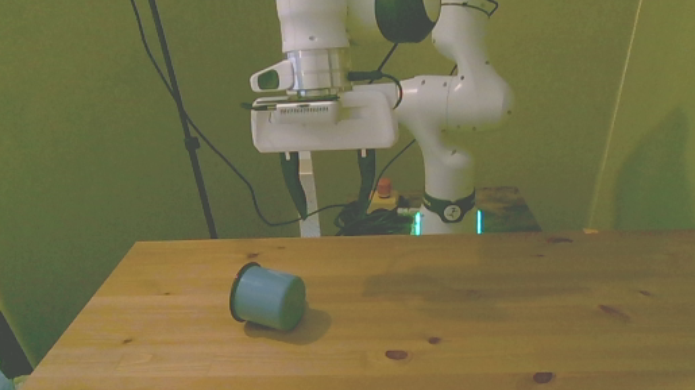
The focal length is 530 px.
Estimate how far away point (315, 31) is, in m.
0.636
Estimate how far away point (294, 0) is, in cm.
62.2
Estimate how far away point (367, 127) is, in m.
0.687
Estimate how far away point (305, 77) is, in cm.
65.5
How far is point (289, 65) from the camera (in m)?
0.659
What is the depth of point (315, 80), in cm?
65.5
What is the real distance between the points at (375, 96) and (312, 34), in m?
0.105
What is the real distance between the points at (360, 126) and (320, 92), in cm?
6.6
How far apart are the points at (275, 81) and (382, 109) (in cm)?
14.1
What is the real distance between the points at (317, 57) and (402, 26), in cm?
11.6
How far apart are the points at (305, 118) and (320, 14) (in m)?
0.129
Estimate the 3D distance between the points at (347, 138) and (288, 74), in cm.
10.7
